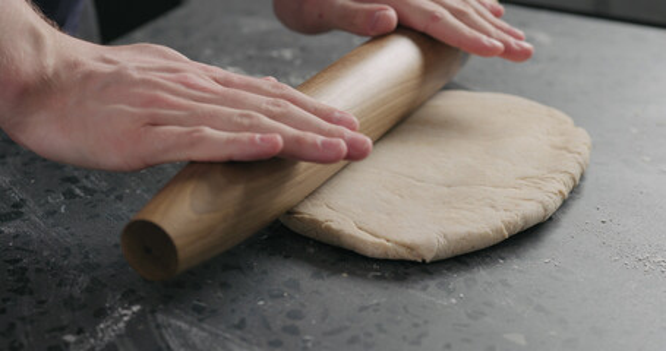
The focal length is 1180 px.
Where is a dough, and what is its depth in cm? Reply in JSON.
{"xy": [451, 179], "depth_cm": 83.2}
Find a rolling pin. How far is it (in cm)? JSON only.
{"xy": [283, 182], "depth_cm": 75.6}
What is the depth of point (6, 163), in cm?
88.8
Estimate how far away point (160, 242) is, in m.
0.701
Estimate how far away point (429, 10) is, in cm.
94.6
